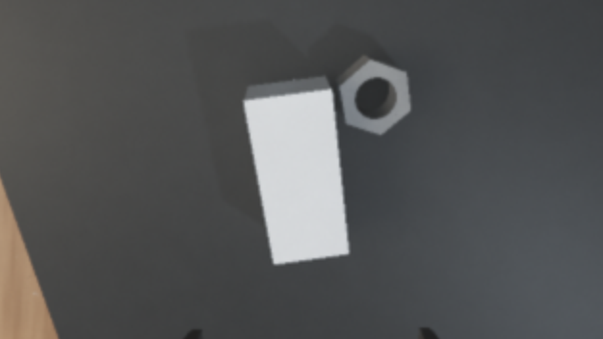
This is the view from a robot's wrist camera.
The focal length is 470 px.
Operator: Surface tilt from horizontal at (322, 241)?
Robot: around 0 deg
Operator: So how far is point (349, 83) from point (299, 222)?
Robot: around 0.057 meters
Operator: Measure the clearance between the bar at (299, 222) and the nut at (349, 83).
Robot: around 0.004 meters
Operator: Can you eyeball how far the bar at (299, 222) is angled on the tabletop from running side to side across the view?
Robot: around 83 deg
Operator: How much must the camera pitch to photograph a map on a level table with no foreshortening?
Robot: around 22 deg
